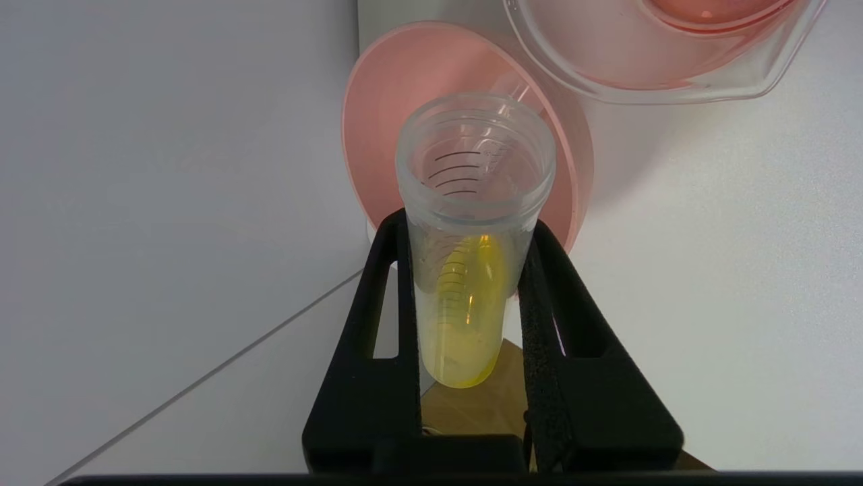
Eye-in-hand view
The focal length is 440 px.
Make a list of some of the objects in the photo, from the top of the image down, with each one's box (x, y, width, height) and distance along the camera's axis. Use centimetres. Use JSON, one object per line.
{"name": "clear plastic container", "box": [503, 0, 323, 104], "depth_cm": 21.6}
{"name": "pink cup", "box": [342, 22, 251, 228], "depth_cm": 23.9}

